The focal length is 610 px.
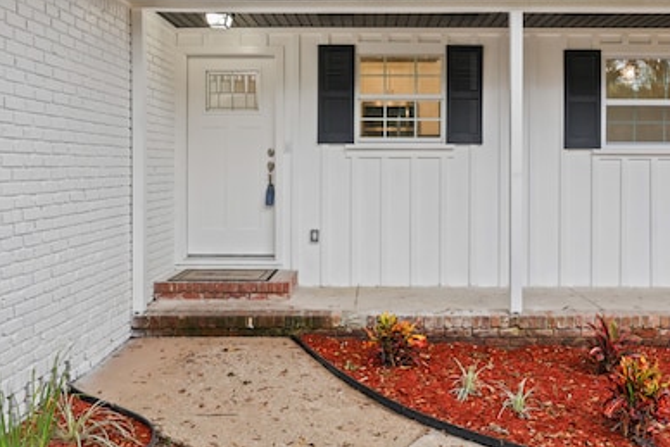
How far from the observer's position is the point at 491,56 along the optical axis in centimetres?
543

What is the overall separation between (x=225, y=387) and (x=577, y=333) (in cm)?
254

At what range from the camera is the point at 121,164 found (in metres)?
4.75

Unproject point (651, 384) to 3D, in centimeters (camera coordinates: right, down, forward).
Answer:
(158, 80, 296)

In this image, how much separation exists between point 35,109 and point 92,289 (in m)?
1.31

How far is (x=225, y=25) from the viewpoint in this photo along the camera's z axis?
499 cm

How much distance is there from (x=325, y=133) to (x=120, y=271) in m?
2.08

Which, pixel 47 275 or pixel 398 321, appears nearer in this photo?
pixel 47 275

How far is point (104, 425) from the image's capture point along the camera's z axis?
3299 millimetres

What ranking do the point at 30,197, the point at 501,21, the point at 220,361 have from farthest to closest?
1. the point at 501,21
2. the point at 220,361
3. the point at 30,197

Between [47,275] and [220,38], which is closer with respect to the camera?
[47,275]

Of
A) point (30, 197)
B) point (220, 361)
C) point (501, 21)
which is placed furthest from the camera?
point (501, 21)

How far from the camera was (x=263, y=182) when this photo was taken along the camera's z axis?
227 inches

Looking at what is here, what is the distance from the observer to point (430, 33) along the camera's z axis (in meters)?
5.45

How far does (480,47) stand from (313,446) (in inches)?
150

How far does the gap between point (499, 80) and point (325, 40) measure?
1.65m

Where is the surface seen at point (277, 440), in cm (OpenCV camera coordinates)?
(-28, 108, 318)

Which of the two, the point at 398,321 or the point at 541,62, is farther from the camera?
the point at 541,62

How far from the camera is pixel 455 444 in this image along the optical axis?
3.08 metres

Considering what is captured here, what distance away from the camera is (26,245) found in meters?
3.53

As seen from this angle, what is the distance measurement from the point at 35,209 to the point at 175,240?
2225 millimetres

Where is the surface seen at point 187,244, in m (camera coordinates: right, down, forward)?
(-1.35, 0.18, 5.85)

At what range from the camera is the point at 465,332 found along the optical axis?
4565 mm
